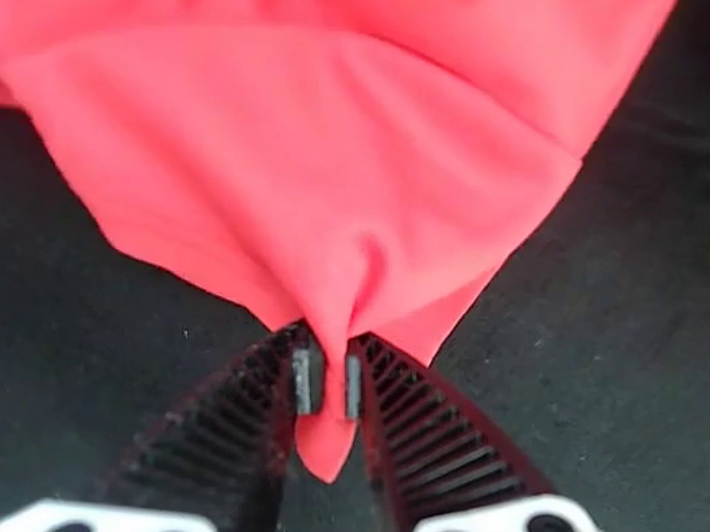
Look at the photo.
More than 400 mm between the camera and the spot at column 627, row 276?

No

More than 200 mm between the camera and the spot at column 403, row 416?

No

More than 440 mm between the camera and the spot at column 593, row 228?

No

More than 37 mm between the camera and the spot at column 446, row 507?

Yes

More than 340 mm between the camera and the spot at column 648, row 286?

No

More than 160 mm between the camera and the spot at column 549, row 259?

Yes

